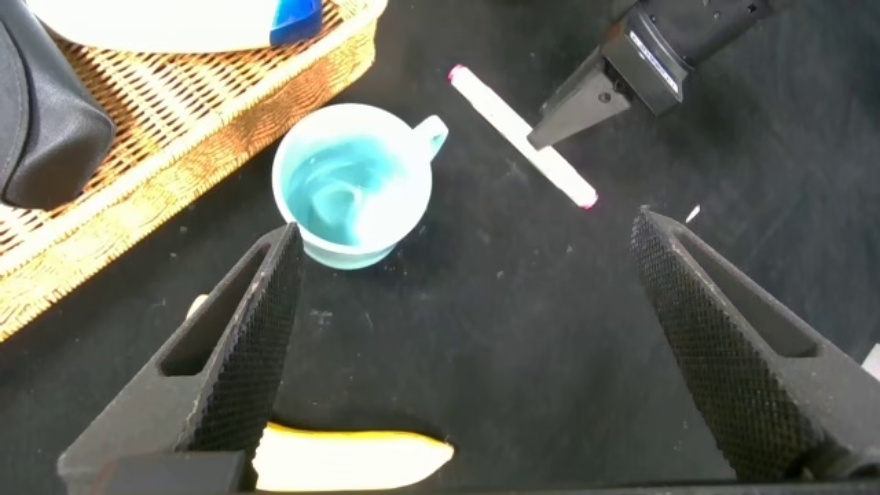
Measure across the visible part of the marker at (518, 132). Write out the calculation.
Physical size ≈ 15.5 cm
Endpoints: (452, 69), (593, 204)
Size in pixels = √((593 - 452)² + (204 - 69)²) = 195 px
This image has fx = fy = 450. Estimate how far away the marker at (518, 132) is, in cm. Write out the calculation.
Depth = focal length × physical size / size in pixels = 450 × 15.5 / 195 = 35.8 cm
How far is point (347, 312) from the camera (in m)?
0.30
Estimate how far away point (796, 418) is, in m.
0.07
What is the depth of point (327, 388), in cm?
28.7
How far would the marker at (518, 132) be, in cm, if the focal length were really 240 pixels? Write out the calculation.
Depth = focal length × physical size / size in pixels = 240 × 15.5 / 195 = 19.1 cm
